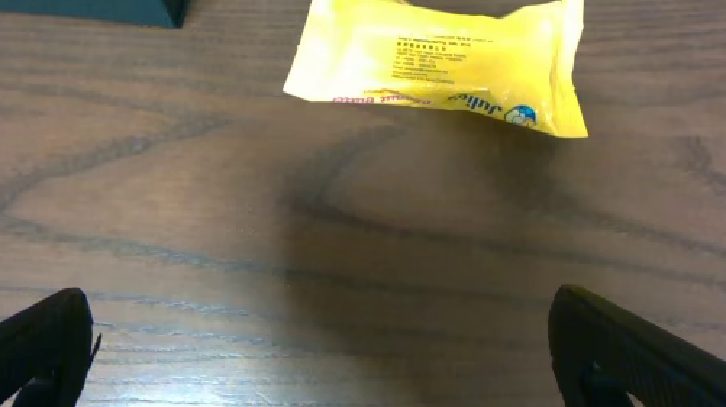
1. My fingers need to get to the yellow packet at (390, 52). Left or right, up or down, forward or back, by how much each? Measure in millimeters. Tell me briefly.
You'd move 33mm right, 26mm up and 131mm forward.
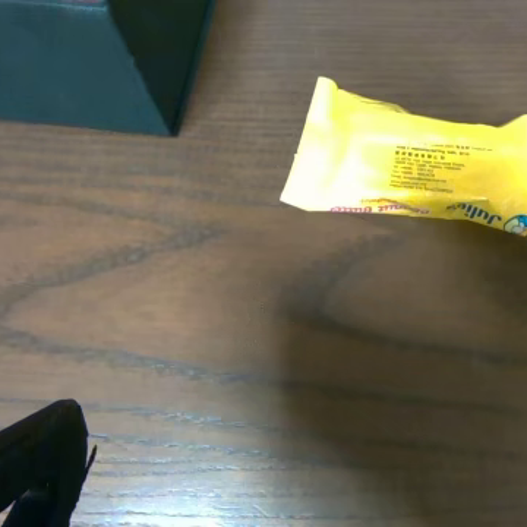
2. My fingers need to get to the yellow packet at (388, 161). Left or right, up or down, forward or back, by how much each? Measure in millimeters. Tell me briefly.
You'd move 33mm right, 26mm up and 131mm forward.
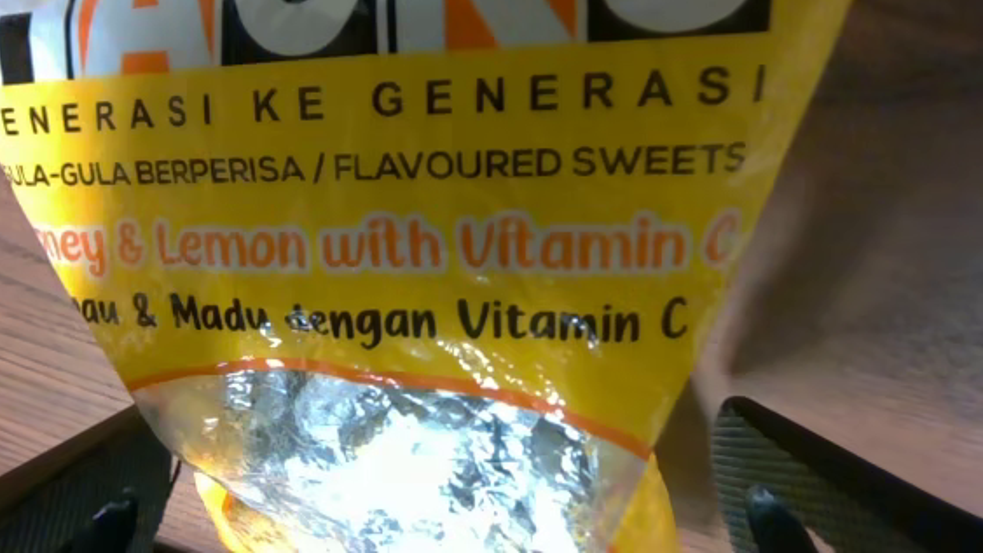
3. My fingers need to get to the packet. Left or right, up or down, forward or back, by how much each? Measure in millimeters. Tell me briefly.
You'd move 4mm left, 55mm up and 16mm back.
